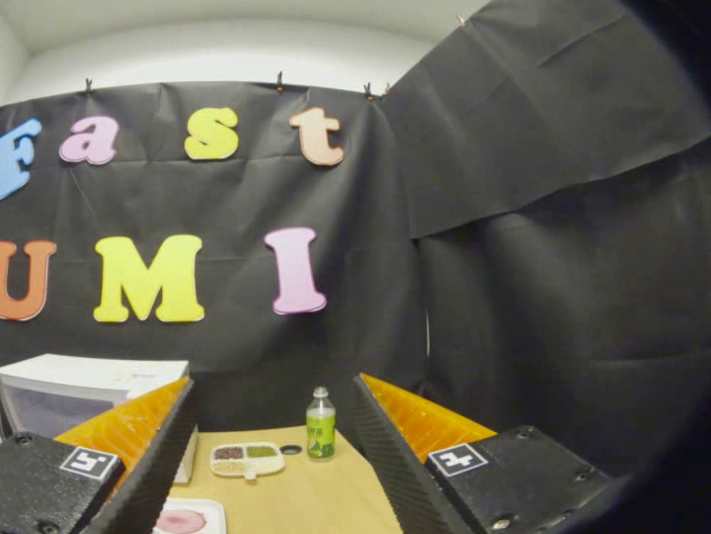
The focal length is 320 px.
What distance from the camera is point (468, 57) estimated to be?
0.728m

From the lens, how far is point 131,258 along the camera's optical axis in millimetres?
737

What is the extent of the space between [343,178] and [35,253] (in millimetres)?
1059

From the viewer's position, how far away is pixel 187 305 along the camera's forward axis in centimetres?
78.9

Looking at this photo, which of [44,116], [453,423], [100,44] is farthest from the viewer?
[100,44]

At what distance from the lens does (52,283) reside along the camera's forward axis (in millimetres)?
603

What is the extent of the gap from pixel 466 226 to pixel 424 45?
6.059ft

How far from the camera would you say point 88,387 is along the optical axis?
36.3cm

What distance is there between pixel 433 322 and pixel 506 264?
0.352m

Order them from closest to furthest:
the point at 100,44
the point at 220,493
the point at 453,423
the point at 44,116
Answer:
the point at 453,423, the point at 220,493, the point at 44,116, the point at 100,44

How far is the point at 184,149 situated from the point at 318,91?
2.004 ft

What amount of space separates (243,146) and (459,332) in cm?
94.8

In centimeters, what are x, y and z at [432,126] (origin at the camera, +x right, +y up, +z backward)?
(29.0, 51.6, -94.6)

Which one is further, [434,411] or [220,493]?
[220,493]

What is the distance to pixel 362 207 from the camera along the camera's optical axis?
1061 millimetres

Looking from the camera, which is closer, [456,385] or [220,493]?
[220,493]

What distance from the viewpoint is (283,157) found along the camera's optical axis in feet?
3.180

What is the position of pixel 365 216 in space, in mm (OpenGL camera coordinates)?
(40, 192, -1060)

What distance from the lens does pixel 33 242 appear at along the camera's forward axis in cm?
57.5

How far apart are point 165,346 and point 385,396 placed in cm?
82.6

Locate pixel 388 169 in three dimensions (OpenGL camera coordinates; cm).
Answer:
(13.8, 39.8, -111.6)

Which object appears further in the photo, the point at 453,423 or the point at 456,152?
the point at 456,152

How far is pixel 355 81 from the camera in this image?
47.70 inches
